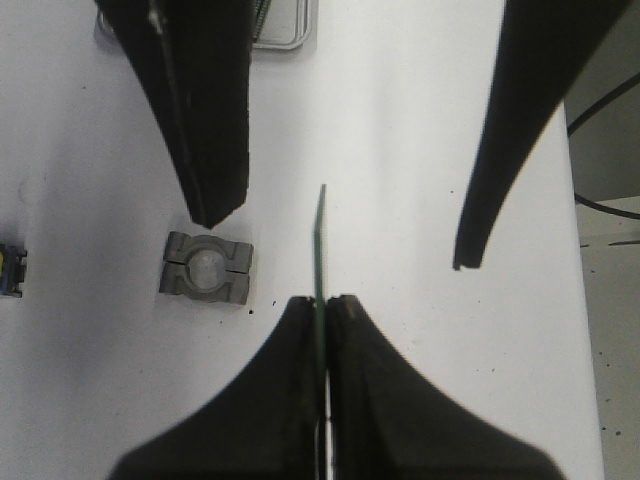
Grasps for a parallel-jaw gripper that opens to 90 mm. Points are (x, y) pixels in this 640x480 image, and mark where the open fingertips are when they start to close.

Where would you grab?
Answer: [[199, 320], [217, 222]]

